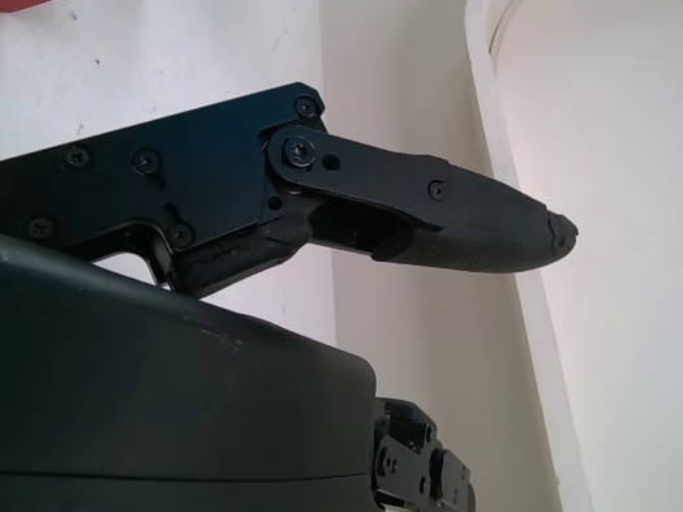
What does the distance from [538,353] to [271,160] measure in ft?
1.58

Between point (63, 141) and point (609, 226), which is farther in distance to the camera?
point (609, 226)

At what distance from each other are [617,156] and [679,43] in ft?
0.68

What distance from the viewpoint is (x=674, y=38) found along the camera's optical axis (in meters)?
0.72

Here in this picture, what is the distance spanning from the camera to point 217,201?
8.0cm

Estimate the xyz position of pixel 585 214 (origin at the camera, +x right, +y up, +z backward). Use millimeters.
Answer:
(319, 55, -669)

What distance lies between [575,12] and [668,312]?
493 millimetres

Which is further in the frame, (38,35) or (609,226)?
(609,226)

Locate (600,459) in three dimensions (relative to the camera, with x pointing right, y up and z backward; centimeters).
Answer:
(28.6, -22.4, -57.4)

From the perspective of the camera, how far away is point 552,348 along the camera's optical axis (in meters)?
0.51

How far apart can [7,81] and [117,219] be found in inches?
8.33

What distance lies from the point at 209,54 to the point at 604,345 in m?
0.54

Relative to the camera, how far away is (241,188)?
82mm

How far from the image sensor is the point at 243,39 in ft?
1.77

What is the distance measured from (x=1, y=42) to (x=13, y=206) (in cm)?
21.8

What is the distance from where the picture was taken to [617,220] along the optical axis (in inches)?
25.75

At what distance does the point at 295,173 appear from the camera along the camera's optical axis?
0.08m

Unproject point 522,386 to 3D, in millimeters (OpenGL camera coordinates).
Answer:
(206, -149, -592)

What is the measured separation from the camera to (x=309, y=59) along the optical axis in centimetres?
82.5

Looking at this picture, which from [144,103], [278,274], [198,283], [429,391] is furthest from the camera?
[429,391]

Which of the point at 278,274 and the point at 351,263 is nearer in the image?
the point at 278,274

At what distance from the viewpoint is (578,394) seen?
60.0 centimetres

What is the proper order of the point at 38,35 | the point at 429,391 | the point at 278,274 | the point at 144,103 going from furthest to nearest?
the point at 429,391, the point at 278,274, the point at 144,103, the point at 38,35
